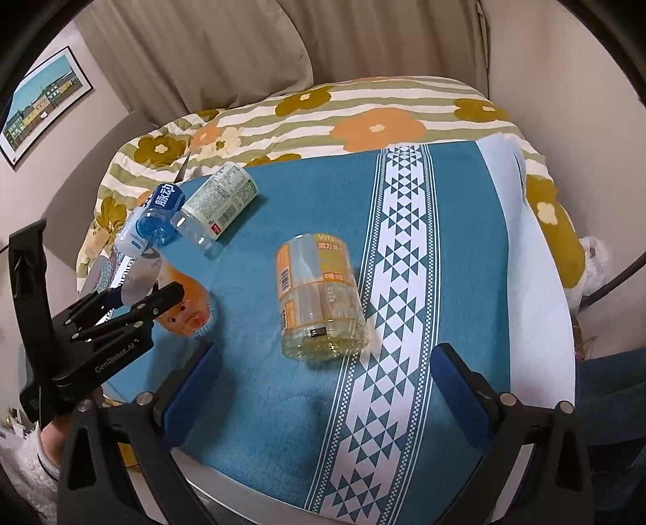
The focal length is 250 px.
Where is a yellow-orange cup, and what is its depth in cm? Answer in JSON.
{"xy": [319, 299], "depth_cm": 15.4}
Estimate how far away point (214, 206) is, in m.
0.260
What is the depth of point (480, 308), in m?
0.171
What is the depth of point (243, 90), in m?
1.128
